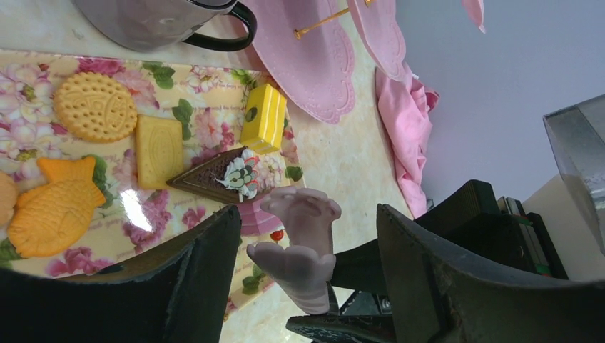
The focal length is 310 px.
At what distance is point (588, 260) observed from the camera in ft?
0.37

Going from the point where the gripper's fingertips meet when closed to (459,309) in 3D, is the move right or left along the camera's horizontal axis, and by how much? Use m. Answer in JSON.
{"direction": "right", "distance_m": 0.034}

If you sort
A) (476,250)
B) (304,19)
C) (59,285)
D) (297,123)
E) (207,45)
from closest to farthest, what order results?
(59,285)
(476,250)
(207,45)
(297,123)
(304,19)

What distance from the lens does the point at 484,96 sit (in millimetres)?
684

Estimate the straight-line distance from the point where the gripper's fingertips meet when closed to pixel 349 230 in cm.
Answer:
32.7

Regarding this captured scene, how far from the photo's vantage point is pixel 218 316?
114 mm

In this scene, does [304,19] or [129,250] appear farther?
[304,19]

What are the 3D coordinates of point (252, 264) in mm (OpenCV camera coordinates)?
(-54, 90, 301)

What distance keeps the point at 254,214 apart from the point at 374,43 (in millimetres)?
249

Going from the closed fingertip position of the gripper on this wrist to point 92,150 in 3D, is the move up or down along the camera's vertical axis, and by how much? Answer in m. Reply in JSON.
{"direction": "up", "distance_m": 0.033}

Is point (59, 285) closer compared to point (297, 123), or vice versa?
point (59, 285)

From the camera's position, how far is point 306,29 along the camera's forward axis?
40.8 centimetres

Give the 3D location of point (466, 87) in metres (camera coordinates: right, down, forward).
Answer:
(0.363, -0.191, 0.698)

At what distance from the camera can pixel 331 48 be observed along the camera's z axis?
19.22 inches

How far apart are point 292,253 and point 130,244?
162 mm

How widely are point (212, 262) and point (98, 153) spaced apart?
155 mm

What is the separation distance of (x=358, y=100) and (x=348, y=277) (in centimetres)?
41.7

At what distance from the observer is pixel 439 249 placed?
0.09m

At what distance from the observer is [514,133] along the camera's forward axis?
0.67m

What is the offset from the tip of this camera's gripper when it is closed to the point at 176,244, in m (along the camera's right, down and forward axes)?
(-0.041, 0.003, -0.054)

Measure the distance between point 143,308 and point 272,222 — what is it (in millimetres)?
231

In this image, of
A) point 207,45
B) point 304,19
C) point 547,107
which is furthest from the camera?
point 547,107

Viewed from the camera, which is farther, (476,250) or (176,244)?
(476,250)

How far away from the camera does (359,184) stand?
1.666ft

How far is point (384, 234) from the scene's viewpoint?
134 mm

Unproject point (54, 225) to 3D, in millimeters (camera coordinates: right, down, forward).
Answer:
(-140, 30, 168)

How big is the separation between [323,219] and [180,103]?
7.86 inches
